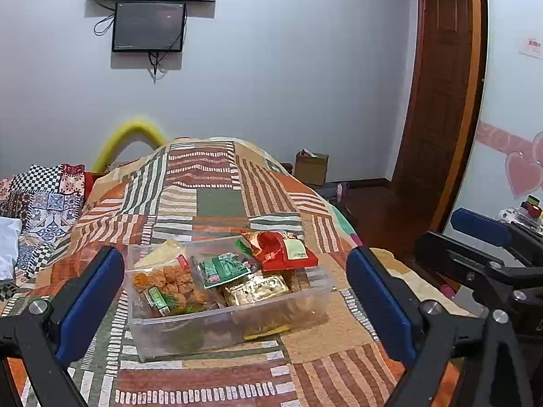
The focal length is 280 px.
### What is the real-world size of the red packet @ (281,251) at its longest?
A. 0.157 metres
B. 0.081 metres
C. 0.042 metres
B.

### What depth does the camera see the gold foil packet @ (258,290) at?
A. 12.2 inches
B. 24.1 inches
A.

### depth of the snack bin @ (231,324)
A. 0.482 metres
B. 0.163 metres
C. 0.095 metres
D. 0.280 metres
D.

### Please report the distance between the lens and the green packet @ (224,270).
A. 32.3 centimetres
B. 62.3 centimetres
A.

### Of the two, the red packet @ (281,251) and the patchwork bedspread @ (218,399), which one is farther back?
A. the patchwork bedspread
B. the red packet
B.

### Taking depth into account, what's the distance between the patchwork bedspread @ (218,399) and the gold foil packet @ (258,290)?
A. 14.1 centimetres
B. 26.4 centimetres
A.

